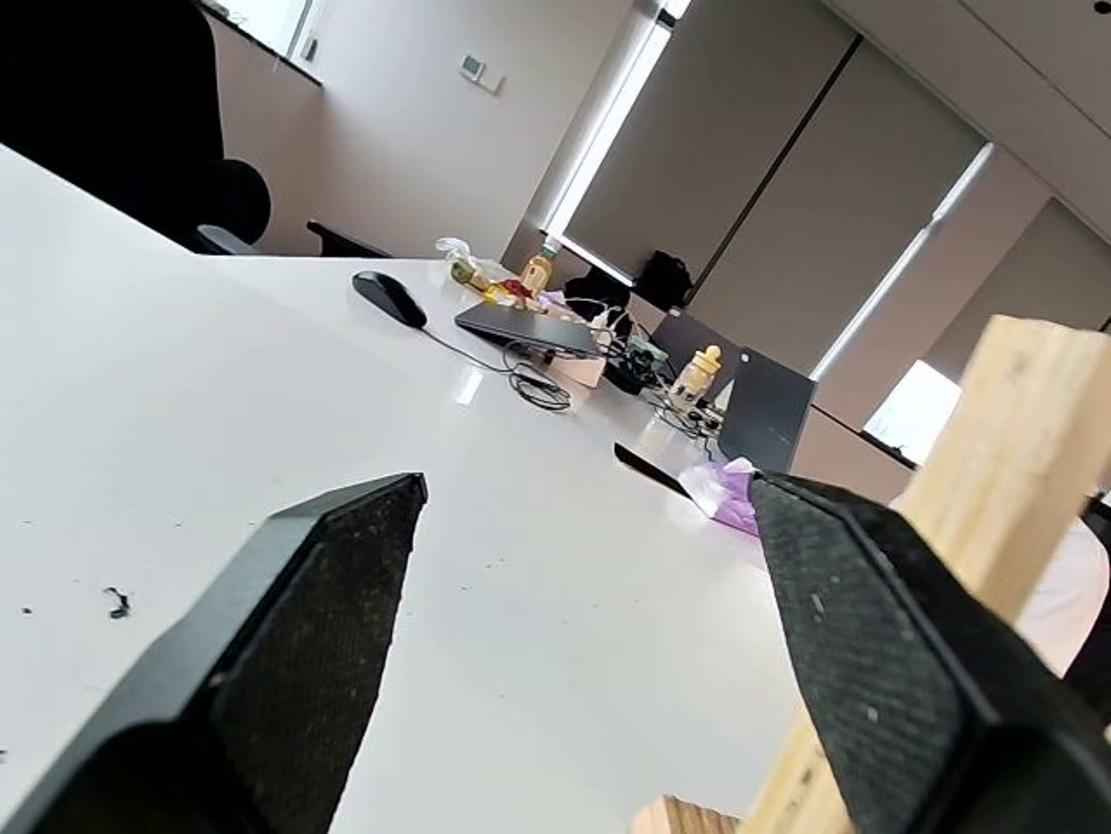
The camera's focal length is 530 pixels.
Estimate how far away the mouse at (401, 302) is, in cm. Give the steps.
True span ≈ 9.9 cm
Opposite edges: (358, 273), (426, 320)
Span in the image = √((426 - 358)² + (320 - 273)²) = 83 px
Depth = focal length · true span / span in the image = 530 · 9.9 / 83 = 63.2 cm
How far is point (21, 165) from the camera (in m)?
0.43
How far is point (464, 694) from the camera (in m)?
0.23
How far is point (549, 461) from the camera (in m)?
0.53
